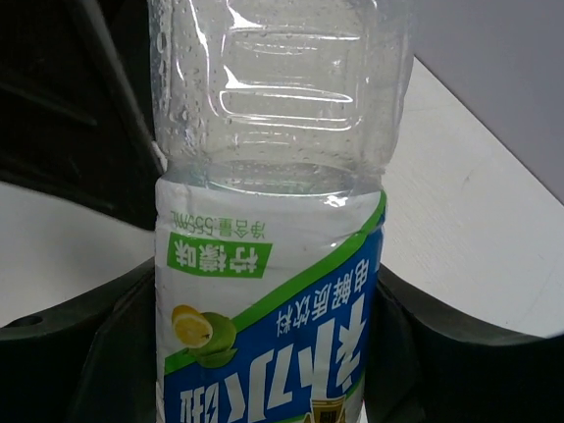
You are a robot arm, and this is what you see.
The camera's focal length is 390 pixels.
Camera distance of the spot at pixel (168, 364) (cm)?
Approximately 8.8 cm.
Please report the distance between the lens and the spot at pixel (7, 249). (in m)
The depth is 0.343 m.
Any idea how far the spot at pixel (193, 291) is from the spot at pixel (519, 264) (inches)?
Straight line: 15.3 in.
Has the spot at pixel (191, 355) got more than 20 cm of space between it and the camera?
no
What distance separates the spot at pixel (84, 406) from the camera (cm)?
7.2 cm from the camera.
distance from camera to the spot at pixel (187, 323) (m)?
That's 0.082 m.
